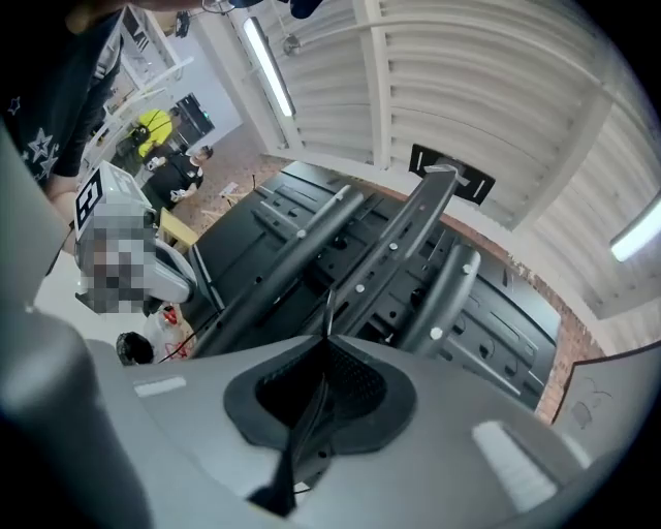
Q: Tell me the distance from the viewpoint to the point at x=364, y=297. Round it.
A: I'd estimate 9 in.
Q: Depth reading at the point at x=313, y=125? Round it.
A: 67 in.
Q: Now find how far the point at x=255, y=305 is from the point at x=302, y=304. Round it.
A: Around 4 in, point to point.
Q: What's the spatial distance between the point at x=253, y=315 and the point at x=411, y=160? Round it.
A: They're about 23 in apart.
